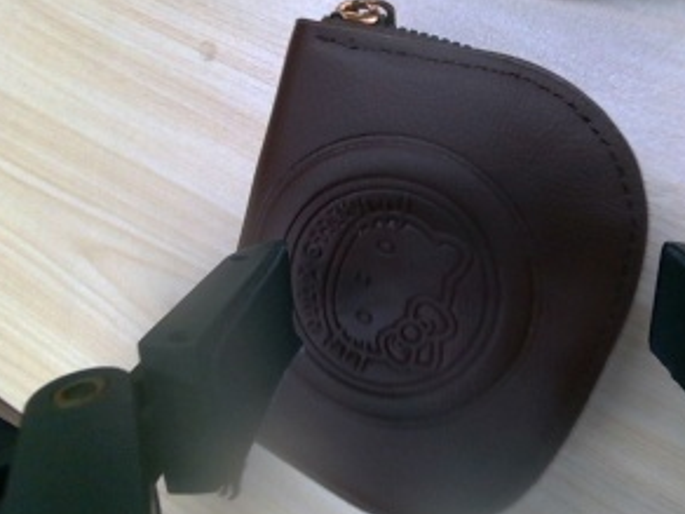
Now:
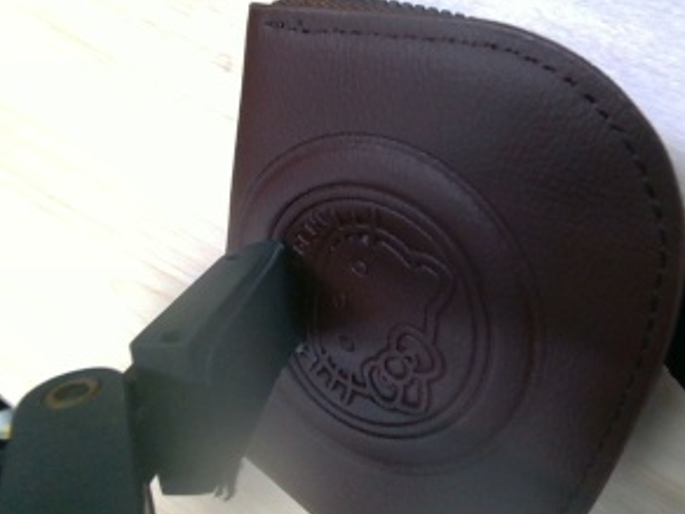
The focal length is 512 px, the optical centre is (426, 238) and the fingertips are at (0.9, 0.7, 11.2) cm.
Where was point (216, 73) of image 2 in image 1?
[202, 60]
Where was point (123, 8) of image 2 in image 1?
out of view
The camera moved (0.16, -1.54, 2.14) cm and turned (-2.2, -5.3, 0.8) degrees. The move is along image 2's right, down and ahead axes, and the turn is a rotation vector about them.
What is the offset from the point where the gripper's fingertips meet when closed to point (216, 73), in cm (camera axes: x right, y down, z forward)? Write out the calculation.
In image 1: (202, 60)
Lens distortion: small
Without the rotation = (202, 60) rotated by (2.2, 5.3, -0.8) degrees = (251, 47)
Disparity in x = 251 - 216 = 35 px
Pixels from centre = 251 - 426 = -175 px
Depth = (focal length × move right - pixels from centre × move ahead) / disparity = (512 × 0.16 - (-175) × 2.14) / 35 = (81.92 - (-374.5)) / 35 = 456.42 / 35 = 13.0 cm
Right of the camera = (x - centre x) × depth / focal length = (216 - 426) × 13.0 / 512 = -5.3 cm
Down from the camera = (y - centre y) × depth / focal length = (73 - 238) × 13.0 / 512 = -4.2 cm
Offset = (right, down, depth) - fingertips = (-5.3, -4.2, 13.0) - (0.9, 0.7, 11.2) = (-6.2, -4.9, 1.8) cm
Would the fingertips close on that exact spot? no
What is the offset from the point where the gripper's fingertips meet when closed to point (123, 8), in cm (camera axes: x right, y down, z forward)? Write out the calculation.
In image 1: out of view, so can't triangulate
Estimated depth ≈ 14.8 cm
Right of the camera ≈ -8.9 cm
Down from the camera ≈ -6.7 cm
Offset = (right, down, depth) - fingertips = (-8.9, -6.7, 14.8) - (0.9, 0.7, 11.2) = (-9.8, -7.4, 3.6) cm
Would the fingertips close on that exact spot? no
